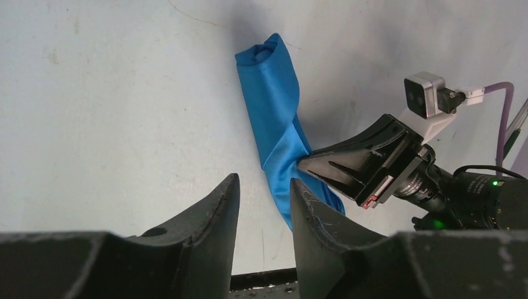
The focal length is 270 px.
tool tip to the narrow blue napkin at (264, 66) ... 139 mm
